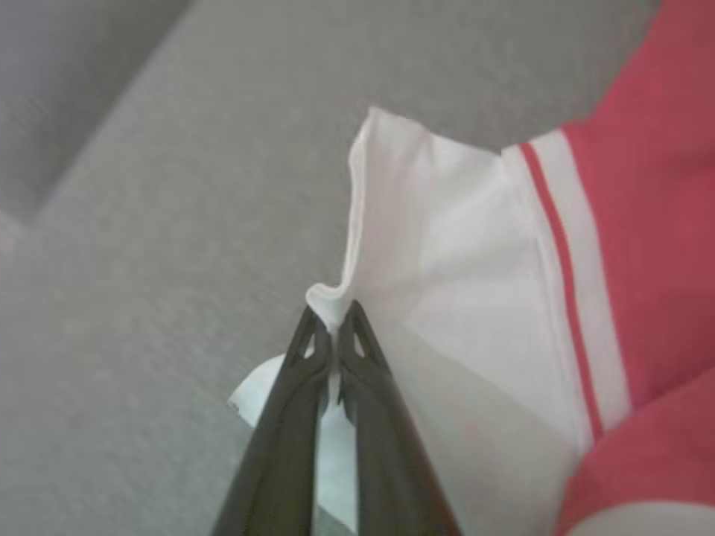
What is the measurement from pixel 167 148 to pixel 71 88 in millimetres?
64

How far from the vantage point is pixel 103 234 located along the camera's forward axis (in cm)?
13.9

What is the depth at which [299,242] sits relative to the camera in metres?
0.126

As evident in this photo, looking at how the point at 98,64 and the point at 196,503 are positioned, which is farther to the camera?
the point at 98,64

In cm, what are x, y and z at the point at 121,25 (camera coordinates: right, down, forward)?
(-10.5, -10.9, 15.6)

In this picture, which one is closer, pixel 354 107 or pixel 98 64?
pixel 354 107

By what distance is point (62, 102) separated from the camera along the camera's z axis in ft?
0.504

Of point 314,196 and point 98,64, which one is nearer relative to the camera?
point 314,196

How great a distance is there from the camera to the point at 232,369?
122 mm

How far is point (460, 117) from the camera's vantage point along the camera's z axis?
0.413 feet

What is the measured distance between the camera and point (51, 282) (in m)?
0.139

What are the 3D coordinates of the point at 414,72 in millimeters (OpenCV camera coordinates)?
(20, -68, 130)

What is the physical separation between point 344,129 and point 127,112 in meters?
0.094

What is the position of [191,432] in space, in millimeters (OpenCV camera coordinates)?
(-58, 58, 121)

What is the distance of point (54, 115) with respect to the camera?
0.153 meters

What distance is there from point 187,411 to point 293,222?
0.251ft

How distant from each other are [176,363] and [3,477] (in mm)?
94

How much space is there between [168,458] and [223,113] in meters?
0.130

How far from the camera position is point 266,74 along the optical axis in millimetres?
139

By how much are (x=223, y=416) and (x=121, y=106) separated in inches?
5.27

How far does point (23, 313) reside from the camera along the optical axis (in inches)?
5.48
